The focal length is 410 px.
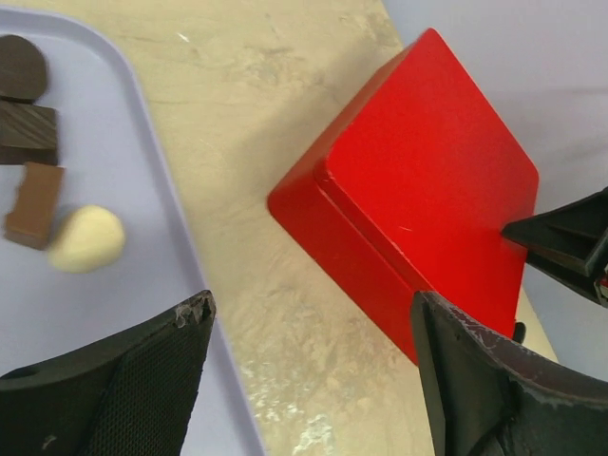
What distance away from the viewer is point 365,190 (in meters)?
0.251

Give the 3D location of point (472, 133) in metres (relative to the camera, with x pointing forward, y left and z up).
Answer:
(0.344, -0.148, 0.083)

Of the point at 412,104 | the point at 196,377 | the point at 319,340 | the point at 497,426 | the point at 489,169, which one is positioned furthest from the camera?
the point at 489,169

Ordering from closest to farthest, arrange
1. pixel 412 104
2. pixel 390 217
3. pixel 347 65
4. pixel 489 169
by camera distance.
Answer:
pixel 390 217 < pixel 412 104 < pixel 489 169 < pixel 347 65

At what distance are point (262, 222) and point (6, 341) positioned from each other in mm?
150

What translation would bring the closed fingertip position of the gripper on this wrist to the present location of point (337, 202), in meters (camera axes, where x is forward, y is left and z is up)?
(0.102, -0.015, 0.042)

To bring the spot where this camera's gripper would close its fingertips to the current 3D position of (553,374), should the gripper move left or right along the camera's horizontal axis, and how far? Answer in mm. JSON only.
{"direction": "right", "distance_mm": 42}

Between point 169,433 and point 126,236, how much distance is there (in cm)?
13.5

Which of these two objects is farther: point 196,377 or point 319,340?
point 319,340

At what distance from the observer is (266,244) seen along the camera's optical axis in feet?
0.922

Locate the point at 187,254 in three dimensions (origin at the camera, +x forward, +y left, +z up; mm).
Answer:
(238, 65, -15)

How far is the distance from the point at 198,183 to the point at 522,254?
0.879 ft

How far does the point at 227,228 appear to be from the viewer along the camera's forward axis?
267mm

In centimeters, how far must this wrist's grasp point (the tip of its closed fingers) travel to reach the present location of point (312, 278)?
14.8

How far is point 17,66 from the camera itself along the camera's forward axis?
203 millimetres

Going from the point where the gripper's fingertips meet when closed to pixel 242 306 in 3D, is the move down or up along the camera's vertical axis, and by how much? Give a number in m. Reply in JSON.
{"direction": "down", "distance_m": 0.022}

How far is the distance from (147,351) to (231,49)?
0.268 metres

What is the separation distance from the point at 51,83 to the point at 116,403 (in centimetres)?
20.1

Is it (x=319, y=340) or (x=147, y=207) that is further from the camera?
(x=319, y=340)

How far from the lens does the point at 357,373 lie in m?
0.295

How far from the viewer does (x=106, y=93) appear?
0.241 meters

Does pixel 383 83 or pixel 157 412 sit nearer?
pixel 157 412

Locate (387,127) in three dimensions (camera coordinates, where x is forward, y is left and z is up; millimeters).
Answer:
(282, -59, 70)

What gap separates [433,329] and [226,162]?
196 millimetres

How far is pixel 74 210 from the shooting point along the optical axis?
214 mm

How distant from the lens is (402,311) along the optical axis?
29.0 centimetres

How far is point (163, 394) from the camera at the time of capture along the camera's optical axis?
0.361 ft
